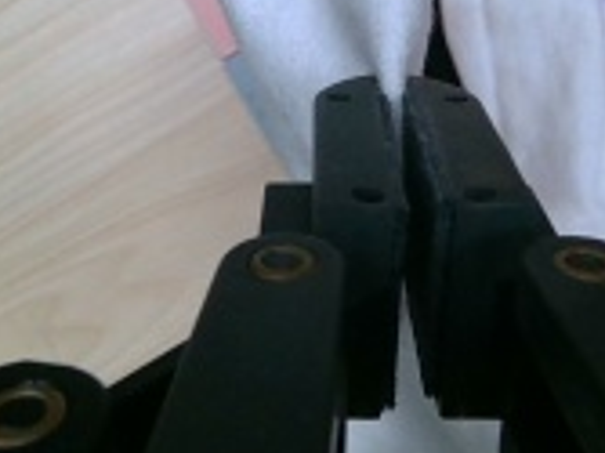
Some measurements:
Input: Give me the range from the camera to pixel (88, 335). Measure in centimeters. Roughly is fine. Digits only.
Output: 33
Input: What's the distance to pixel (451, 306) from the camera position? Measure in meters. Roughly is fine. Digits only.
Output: 0.09
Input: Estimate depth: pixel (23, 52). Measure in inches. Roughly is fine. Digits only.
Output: 13
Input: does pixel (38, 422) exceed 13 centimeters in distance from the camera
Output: no
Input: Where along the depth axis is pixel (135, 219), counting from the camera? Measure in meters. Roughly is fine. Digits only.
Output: 0.32
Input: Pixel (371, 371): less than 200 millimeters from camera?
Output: yes
